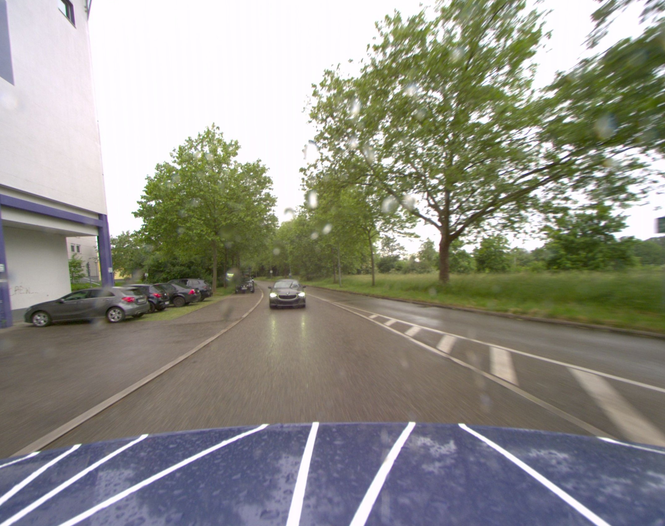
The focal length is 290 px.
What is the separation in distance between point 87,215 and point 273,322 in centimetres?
1405

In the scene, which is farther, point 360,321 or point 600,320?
point 360,321

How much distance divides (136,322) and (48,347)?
155 inches

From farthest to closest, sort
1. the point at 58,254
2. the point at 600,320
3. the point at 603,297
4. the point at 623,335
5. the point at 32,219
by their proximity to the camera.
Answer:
the point at 58,254, the point at 32,219, the point at 603,297, the point at 600,320, the point at 623,335

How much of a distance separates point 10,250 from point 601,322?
23.2 metres

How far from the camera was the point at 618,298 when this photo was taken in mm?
9052

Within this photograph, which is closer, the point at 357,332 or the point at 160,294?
the point at 357,332

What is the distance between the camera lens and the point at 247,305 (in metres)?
16.6

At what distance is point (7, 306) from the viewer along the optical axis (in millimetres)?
10518

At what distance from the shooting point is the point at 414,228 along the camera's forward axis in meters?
27.1

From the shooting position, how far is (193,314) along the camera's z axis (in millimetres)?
13436

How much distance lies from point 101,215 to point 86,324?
29.0 feet

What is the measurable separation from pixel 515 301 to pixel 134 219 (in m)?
23.4

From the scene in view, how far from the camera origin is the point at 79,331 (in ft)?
31.9

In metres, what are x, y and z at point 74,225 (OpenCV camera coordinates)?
(-14.20, -2.03, 15.01)

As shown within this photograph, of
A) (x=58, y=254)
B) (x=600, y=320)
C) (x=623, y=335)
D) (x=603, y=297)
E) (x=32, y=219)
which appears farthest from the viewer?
(x=58, y=254)

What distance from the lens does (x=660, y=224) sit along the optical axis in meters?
7.58

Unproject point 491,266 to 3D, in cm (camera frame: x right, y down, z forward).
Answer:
(3115, 87, 5827)

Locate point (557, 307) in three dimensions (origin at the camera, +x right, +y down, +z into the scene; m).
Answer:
(7.60, 1.53, 10.06)

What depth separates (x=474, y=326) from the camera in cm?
868

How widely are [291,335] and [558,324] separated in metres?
7.41

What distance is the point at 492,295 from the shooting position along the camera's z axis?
1307cm

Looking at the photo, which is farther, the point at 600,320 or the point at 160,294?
the point at 160,294
